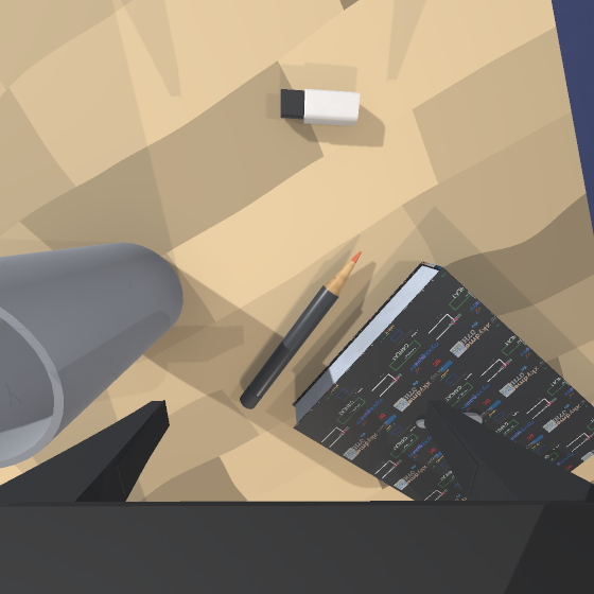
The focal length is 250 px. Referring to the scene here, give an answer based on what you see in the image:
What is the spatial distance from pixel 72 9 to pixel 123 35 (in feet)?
0.09

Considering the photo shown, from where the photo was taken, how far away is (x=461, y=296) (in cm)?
16.9

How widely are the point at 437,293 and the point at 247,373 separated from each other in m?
0.15

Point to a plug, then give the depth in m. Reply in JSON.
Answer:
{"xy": [320, 106], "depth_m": 0.146}

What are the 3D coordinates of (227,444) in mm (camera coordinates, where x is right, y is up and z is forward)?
(-62, -132, 225)

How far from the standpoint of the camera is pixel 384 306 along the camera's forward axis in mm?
195

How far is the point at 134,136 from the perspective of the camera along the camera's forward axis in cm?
15.5

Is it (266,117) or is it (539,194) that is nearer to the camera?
(266,117)

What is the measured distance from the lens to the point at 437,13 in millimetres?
146

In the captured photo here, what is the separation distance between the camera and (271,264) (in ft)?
0.60

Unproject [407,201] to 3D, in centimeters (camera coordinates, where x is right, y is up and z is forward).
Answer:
(7.7, 6.6, 17.4)

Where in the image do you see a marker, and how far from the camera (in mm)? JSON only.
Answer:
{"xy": [296, 336], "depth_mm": 184}

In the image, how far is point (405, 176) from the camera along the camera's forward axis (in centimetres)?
17.0

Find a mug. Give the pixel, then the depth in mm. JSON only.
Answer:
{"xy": [73, 333], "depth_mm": 90}

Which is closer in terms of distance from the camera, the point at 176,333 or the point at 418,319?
the point at 418,319

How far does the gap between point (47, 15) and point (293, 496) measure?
390 millimetres

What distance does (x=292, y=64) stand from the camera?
14.9cm

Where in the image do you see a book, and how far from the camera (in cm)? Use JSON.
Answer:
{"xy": [450, 366], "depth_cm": 18.4}

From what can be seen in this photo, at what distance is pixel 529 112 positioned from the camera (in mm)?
163

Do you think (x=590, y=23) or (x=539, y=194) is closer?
(x=539, y=194)

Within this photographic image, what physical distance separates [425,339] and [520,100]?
0.17 metres
